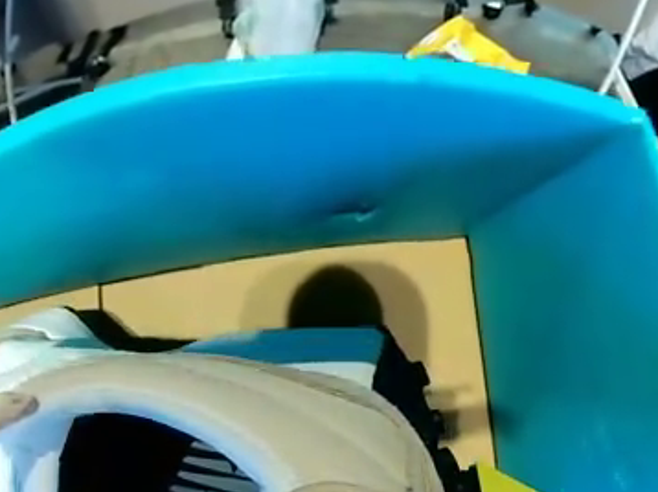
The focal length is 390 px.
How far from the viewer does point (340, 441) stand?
0.07 meters

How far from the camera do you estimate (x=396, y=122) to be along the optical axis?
9.4 centimetres

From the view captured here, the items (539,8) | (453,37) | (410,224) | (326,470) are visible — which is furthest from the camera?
(539,8)

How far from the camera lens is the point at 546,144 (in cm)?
10.2

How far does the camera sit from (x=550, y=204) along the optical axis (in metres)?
0.13

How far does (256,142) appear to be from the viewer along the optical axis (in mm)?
97

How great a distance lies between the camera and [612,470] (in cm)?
8.9

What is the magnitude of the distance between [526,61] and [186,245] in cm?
157.8

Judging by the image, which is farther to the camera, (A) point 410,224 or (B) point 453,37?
(B) point 453,37

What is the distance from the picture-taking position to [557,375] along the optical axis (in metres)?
0.13

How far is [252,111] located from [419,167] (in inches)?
2.36

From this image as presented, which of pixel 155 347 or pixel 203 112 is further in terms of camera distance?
pixel 155 347

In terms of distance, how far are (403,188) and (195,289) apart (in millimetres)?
120

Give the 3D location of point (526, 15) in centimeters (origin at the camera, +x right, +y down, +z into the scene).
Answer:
(77.0, -110.5, 137.6)

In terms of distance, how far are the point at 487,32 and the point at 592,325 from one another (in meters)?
1.60

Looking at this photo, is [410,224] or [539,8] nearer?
[410,224]

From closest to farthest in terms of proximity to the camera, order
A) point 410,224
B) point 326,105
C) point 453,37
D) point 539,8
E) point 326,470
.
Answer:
point 326,470
point 326,105
point 410,224
point 453,37
point 539,8

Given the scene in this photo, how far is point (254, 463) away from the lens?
6.5 cm

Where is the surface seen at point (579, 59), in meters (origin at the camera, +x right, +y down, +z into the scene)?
(1.022, -0.918, 1.343)

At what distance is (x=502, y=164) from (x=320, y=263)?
0.11 m

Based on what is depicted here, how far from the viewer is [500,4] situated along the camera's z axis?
1268mm

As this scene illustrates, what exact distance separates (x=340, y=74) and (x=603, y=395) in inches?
4.98

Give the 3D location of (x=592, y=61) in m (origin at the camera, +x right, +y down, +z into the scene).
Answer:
(1.106, -0.942, 1.353)
